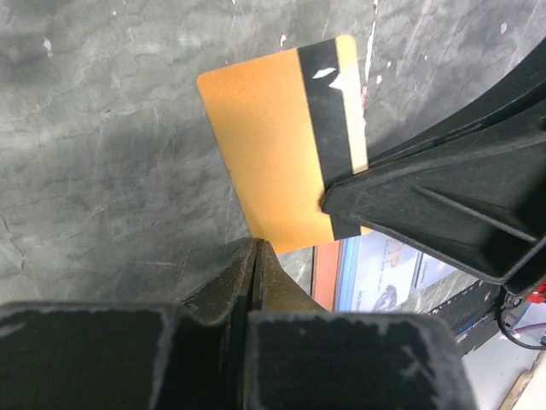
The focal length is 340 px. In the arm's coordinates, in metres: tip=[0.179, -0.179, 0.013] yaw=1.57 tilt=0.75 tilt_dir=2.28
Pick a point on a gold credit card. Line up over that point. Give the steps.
Gold credit card: at (285, 110)
Spot straight below the gripper: (264, 241)
Gap right in the picture ≈ -0.002 m
Gap up in the picture ≈ 0.061 m
Picture right, in the arm's axes = (cos(yaw), sin(yaw)) = (cos(1.57), sin(1.57)) = (0.001, 1.000)
Picture up, in the arm's axes = (-sin(yaw), cos(yaw)) = (-1.000, 0.001)
Move = gap right × picture right + gap up × picture up = -0.002 × (0.001, 1.000) + 0.061 × (-1.000, 0.001) = (-0.061, -0.002) m
Target = tip + move = (0.179, -0.179) + (-0.061, -0.002) = (0.118, -0.181) m
Distance to move = √((-0.061)² + (-0.002)²) = 0.061 m
Lined up before the move (within 0.02 m)? 0.061 ≥ 0.02, so no
